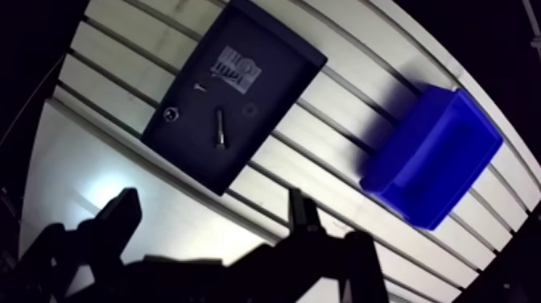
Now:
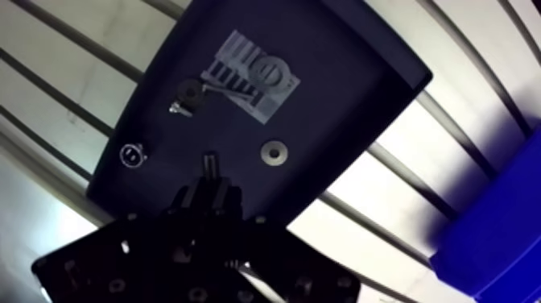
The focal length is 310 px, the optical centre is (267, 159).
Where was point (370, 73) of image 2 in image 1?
[298, 63]
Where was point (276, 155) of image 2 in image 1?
[251, 111]
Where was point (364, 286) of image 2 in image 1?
[319, 210]
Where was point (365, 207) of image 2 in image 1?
[308, 145]
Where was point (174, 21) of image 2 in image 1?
[196, 42]
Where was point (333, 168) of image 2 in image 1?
[281, 113]
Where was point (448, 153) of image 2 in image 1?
[357, 108]
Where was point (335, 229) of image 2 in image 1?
[291, 161]
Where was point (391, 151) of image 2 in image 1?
[318, 108]
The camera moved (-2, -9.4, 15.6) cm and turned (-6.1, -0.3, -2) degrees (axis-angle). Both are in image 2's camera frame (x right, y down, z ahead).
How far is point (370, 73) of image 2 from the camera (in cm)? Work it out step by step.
Same point in image 1: (298, 63)
Lens distortion: too large to triangulate
Depth by eye ≈ 17.7 cm
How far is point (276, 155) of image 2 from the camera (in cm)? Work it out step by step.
Same point in image 1: (251, 111)
Lens distortion: small
With the camera's turn undone = (251, 111) rotated by (6.1, 0.3, 2) degrees = (255, 76)
Disparity in y = 76 − 155 = -79 px
Pixels from centre = 76 − 159 = -83 px
Depth = (focal length × move down − pixels from centre × move ahead) / disparity = (310 × (-9.4) − (-83) × 15.6) / (-79) = (-2914 − (-1294.8)) / (-79) = -1619.2 / (-79) = 20.5 cm
